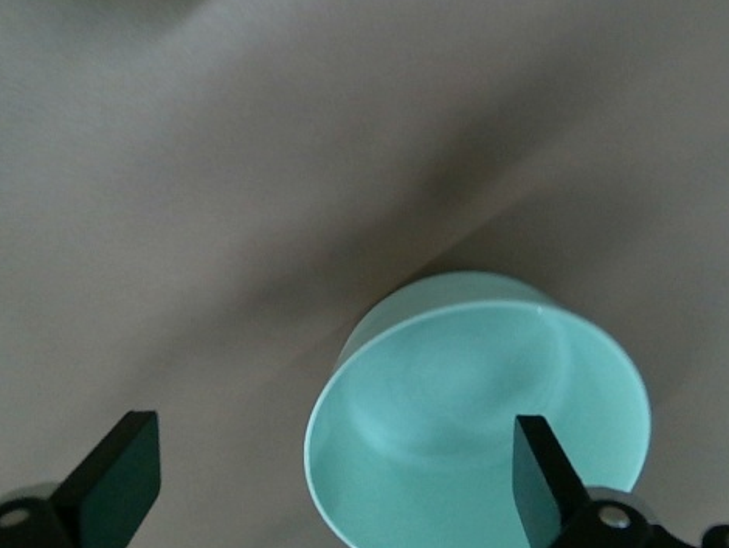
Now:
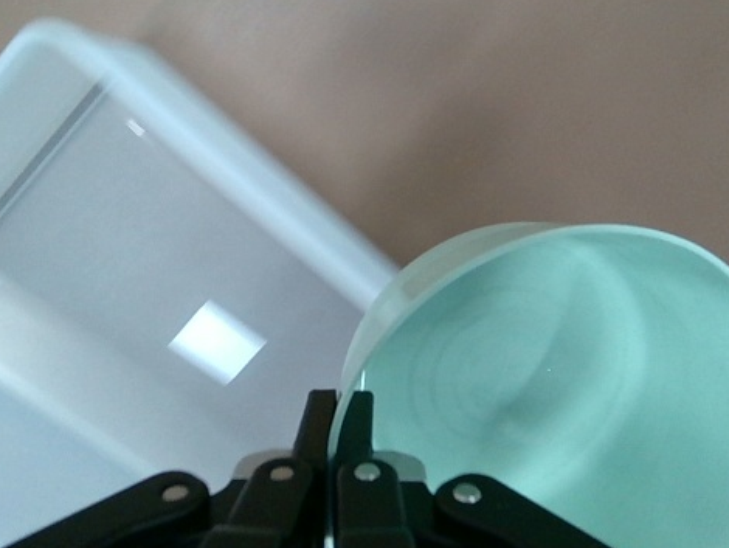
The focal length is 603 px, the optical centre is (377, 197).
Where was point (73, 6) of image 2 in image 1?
out of view
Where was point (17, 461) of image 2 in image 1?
out of view
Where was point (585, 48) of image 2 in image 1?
[191, 223]
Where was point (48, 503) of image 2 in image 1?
out of view
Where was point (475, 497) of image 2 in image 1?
on the gripper
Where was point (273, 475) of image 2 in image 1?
on the gripper
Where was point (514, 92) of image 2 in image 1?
[74, 264]
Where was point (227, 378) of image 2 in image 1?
out of view
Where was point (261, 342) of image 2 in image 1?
out of view
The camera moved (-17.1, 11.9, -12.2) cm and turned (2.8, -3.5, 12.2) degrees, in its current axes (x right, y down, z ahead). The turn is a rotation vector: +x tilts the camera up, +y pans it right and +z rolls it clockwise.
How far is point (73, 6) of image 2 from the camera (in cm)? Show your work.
In image 1: out of view, so can't triangulate
Depth ≈ 32.2 cm
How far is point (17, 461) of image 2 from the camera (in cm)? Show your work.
In image 1: out of view, so can't triangulate
Depth ≈ 34.8 cm
